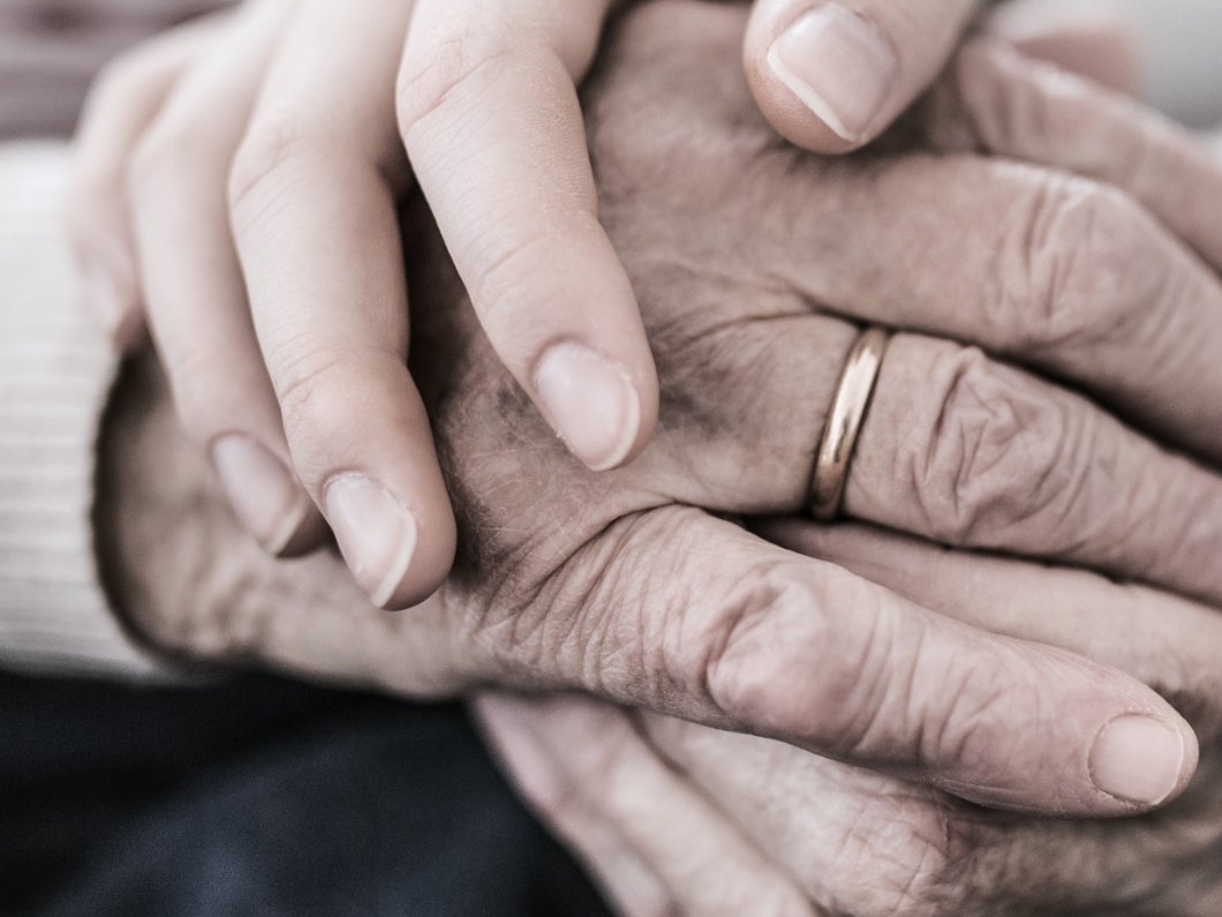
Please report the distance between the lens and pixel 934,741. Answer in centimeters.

17.2 centimeters.

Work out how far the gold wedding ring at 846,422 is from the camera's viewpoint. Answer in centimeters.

18.9 centimeters.

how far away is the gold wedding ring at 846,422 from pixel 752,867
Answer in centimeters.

5.0 centimeters.

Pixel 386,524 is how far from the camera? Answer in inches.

6.8 inches.

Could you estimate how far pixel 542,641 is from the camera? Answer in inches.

7.3 inches.

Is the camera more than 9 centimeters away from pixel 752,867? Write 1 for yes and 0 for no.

1

